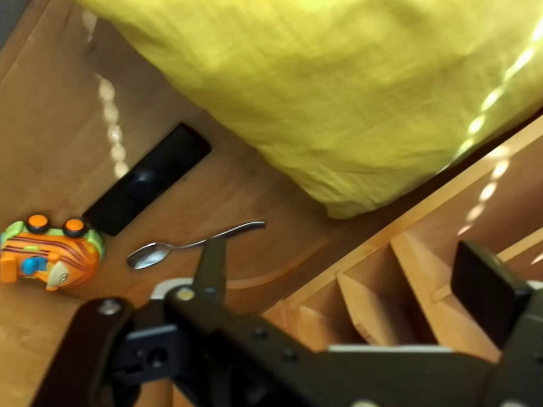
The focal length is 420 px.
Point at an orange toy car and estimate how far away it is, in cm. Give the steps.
Position in the image: (51, 255)
Edges: (47, 289), (54, 228)
Span in pixels = sqrt((54 - 47)**2 + (289 - 228)**2) = 61 px
Physical span ~ 8.0 cm
Distance = focal length * physical span / span in pixels = 420 * 8.0 / 61 = 55.1 cm
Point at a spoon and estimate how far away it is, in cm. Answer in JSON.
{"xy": [151, 254], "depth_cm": 61.4}
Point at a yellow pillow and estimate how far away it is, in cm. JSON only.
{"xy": [363, 87], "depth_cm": 36.3}
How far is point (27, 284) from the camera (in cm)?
63.1
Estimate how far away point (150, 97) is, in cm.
46.1
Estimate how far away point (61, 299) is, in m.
0.657
